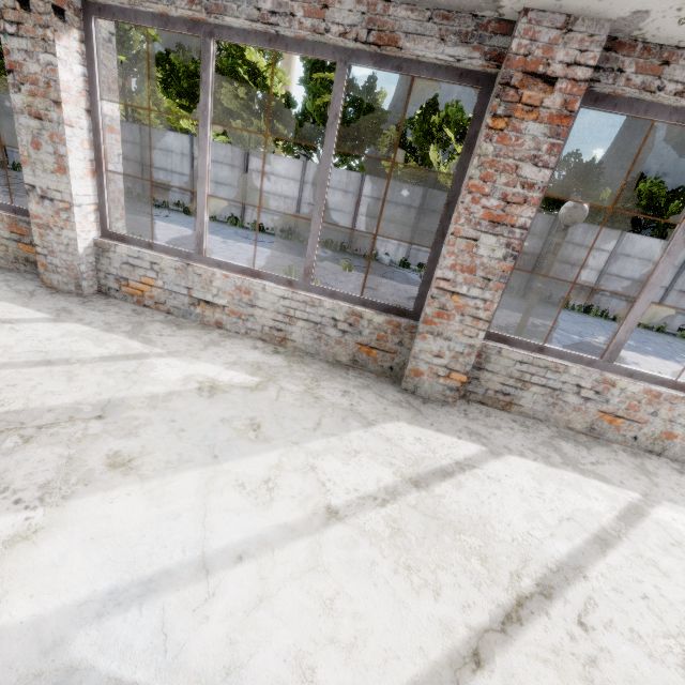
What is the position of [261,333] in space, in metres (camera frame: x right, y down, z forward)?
(-0.95, -0.11, 4.02)

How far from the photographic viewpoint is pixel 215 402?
2875 mm

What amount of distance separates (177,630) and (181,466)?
3.09 ft

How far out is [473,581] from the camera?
193 cm

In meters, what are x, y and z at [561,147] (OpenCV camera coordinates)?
(1.68, -1.50, 2.63)

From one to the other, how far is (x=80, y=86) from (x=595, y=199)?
2202 centimetres

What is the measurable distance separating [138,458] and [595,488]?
11.6 feet

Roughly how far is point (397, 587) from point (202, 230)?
3.74 m

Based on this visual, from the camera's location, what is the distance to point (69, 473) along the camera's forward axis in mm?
2021

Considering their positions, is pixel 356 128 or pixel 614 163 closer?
pixel 356 128

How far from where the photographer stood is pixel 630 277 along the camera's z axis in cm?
1577

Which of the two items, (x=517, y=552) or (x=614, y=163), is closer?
(x=517, y=552)

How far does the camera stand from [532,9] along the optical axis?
7.80 ft

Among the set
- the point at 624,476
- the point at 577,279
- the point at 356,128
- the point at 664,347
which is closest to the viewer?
the point at 624,476

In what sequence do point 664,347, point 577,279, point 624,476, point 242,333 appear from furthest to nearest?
point 577,279 > point 664,347 > point 242,333 > point 624,476

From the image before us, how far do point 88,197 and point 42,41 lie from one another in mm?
1338

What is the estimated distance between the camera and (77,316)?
3711 millimetres

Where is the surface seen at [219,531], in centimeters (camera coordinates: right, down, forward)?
(-68, 105, 190)

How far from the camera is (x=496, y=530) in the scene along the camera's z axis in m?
2.28

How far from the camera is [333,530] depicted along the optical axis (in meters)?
2.04

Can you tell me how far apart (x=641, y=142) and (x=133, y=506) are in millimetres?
99924

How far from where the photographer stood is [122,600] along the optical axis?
152 cm
